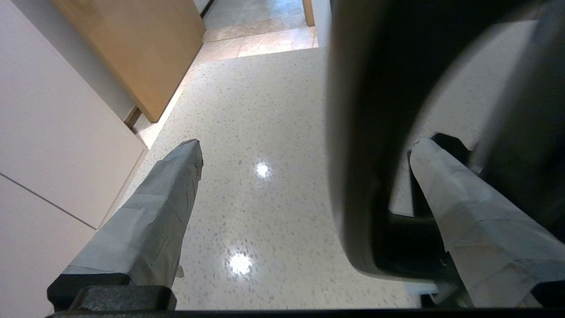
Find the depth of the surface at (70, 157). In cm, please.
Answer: 126.3
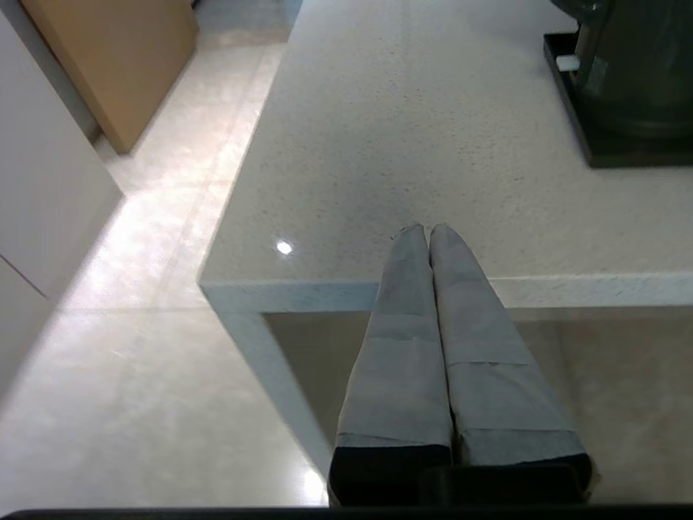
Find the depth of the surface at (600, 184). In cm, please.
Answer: 40.0
